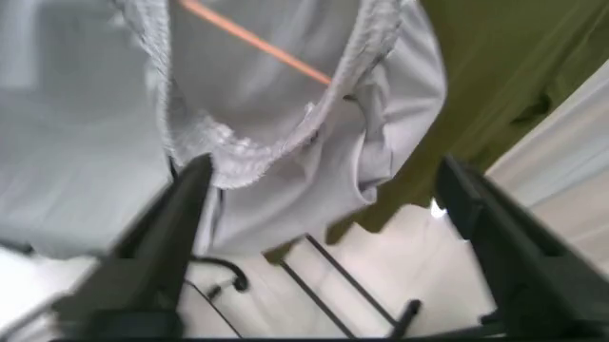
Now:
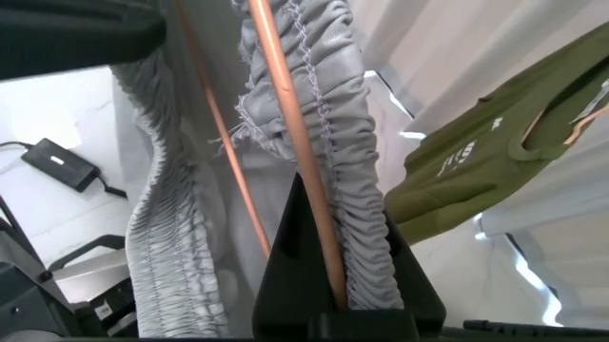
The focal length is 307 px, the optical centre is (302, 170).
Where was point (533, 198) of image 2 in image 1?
[510, 188]
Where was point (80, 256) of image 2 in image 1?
[29, 324]
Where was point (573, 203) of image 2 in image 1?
[548, 185]
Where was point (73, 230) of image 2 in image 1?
[22, 299]
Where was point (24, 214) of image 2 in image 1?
out of view
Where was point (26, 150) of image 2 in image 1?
out of view
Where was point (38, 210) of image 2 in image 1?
out of view
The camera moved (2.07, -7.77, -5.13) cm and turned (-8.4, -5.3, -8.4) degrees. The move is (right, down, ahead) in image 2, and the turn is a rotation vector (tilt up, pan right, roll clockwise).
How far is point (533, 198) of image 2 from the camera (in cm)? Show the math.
Same point in image 1: (510, 188)
Lens distortion: small
With the camera's turn undone = (510, 188) rotated by (8.4, 5.3, 8.4) degrees = (551, 177)
Disparity in y = 177 - 198 = -21 px
Pixels from centre = 177 - 170 = 7 px
Depth = (focal length * move down - pixels from centre * move ahead) / disparity = (307 * (-7.77) - 7 * (-5.13)) / (-21) = (-2385.39 - (-35.91)) / (-21) = -2349.48 / (-21) = 111.9 cm
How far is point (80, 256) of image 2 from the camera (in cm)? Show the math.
Same point in image 1: (29, 324)
Lens distortion: too large to triangulate
Estimated depth ≈ 75.3 cm
